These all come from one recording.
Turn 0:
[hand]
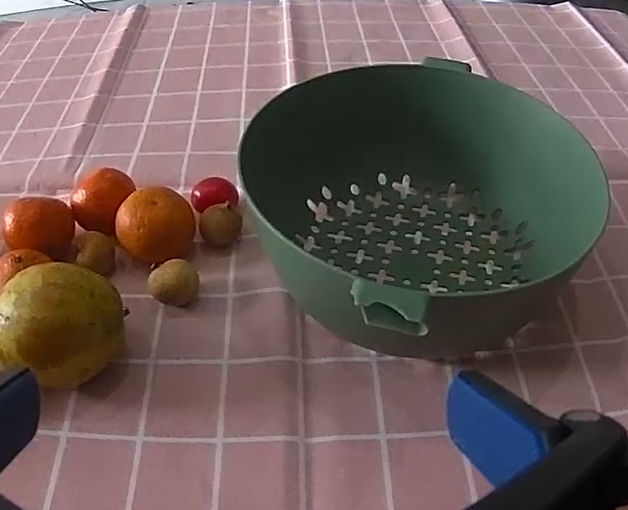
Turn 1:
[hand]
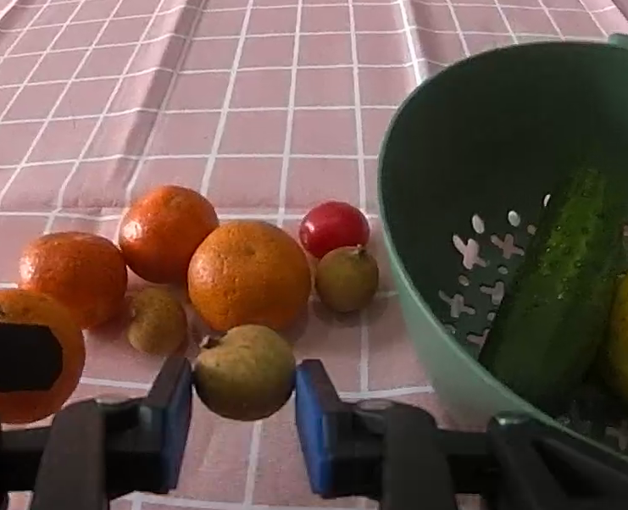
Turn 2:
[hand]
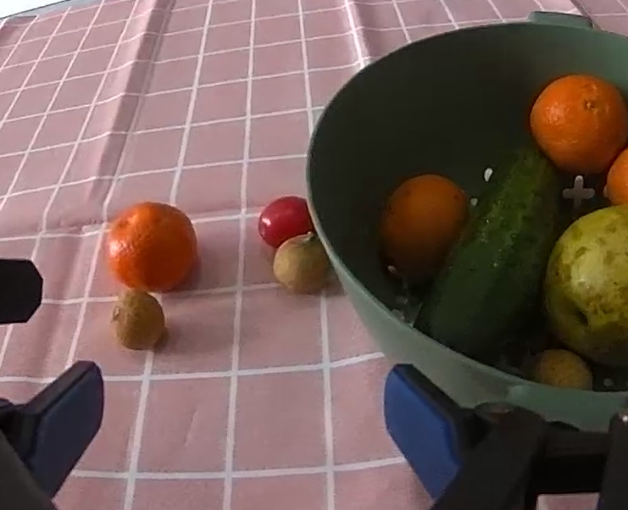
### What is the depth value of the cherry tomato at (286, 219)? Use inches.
Approx. 11.4 inches

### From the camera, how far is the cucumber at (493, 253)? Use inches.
Approx. 8.4 inches

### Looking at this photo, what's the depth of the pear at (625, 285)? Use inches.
Approx. 7.8 inches

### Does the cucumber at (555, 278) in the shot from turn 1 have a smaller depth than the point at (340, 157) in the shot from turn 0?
Yes

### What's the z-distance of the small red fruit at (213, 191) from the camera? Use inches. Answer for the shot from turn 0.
Approx. 15.4 inches

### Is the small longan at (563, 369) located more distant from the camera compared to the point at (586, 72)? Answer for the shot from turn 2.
No

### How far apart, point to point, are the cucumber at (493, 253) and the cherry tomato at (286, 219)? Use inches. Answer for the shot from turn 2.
Approx. 4.2 inches

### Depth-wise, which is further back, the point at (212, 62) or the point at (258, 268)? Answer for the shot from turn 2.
The point at (212, 62)

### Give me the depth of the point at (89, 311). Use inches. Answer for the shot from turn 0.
Approx. 11.1 inches

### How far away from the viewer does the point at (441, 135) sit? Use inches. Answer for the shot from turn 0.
Approx. 15.9 inches

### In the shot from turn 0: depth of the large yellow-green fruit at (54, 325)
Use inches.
Approx. 10.7 inches

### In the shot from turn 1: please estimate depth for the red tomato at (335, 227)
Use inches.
Approx. 10.4 inches

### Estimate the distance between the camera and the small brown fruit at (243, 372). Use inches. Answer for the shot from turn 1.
Approx. 5.1 inches

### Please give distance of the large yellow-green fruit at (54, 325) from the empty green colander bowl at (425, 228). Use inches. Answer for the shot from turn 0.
Approx. 9.2 inches

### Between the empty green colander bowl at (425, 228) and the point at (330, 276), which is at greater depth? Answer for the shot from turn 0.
The empty green colander bowl at (425, 228)

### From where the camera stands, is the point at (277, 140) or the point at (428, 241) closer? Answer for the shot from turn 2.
The point at (428, 241)

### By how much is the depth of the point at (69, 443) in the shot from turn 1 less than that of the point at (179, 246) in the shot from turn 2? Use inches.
7.9 inches

